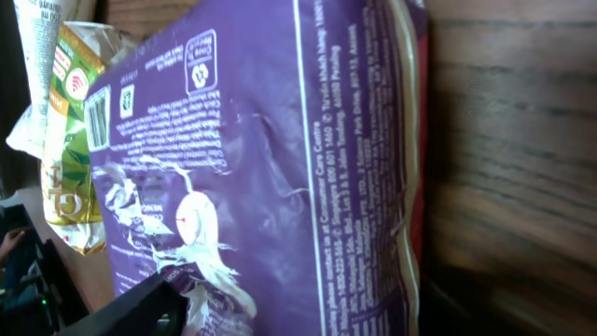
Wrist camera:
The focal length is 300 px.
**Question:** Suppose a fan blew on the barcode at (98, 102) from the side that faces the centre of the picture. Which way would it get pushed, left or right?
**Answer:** left

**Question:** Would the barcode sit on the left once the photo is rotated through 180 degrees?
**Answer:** no

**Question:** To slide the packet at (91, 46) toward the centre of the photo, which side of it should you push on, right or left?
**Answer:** left

